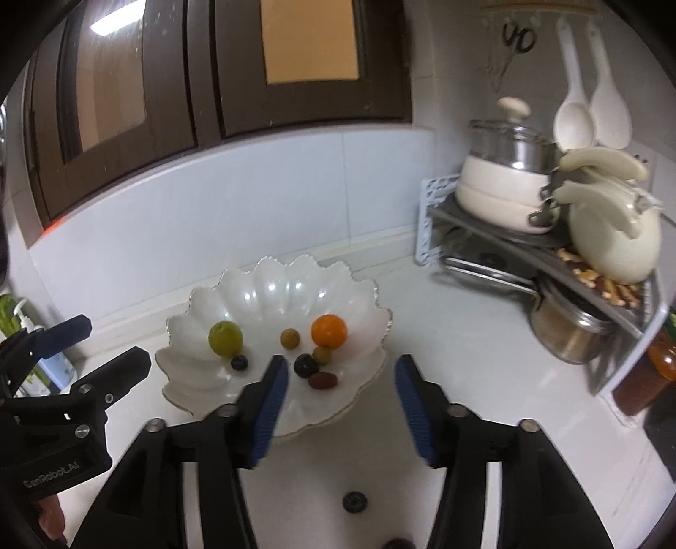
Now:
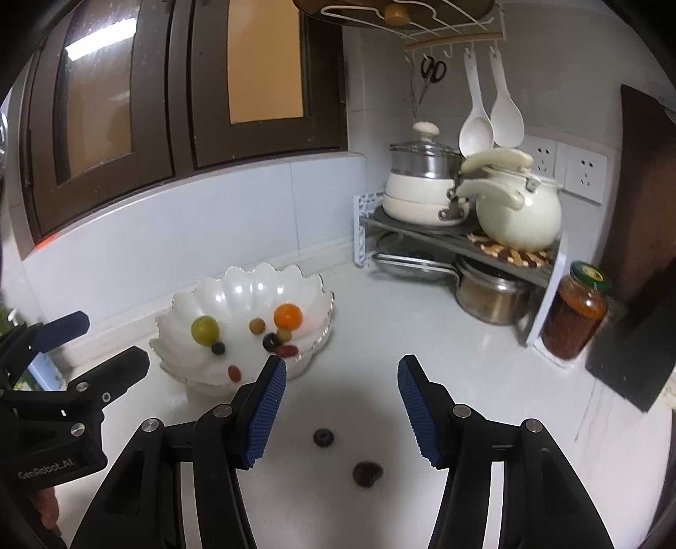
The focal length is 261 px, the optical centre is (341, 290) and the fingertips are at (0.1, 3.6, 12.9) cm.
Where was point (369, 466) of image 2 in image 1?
[402, 544]
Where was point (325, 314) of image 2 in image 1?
[378, 341]
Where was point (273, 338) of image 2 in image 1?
[307, 361]
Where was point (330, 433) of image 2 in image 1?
[363, 498]
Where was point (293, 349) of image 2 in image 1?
[332, 378]
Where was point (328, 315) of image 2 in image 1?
[381, 344]
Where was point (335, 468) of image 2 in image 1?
[362, 539]
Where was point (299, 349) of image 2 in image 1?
[339, 380]
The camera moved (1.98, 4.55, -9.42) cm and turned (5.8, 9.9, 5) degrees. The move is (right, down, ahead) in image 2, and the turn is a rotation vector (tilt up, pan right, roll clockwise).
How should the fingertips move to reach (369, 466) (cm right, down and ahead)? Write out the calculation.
Match in image 1: (402, 544)
Lens distortion: too large to triangulate
Estimated depth ≈ 20.7 cm
Right of the camera ≈ 2.7 cm
Down from the camera ≈ 16.9 cm
From the fingertips = (right, down, depth) - fingertips = (2.7, 16.9, 20.7) - (0.1, 3.6, 12.9) = (2.6, 13.3, 7.8) cm
Would closing now pinch that exact spot? no
